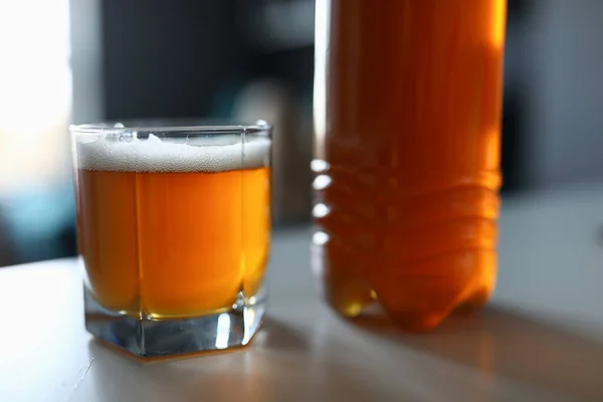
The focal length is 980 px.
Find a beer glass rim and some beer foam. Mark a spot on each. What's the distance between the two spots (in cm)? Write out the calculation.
Beer glass rim: at (174, 127), depth ≈ 43.6 cm
Beer foam: at (172, 155), depth ≈ 39.7 cm
Difference in the image plane ≈ 1.5 cm
Depth difference = 43.6 - 39.7 = 3.9 cm
Straight-line distance = √(difference in the image plane² + depth difference²) = √(1.5² + 3.9²) = 4.2 cm
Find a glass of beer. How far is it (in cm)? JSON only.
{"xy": [173, 234], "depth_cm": 40.1}
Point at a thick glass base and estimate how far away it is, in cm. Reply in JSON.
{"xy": [175, 330], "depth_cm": 40.3}
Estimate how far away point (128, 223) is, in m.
0.403
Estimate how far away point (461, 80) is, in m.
0.424
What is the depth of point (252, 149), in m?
0.420
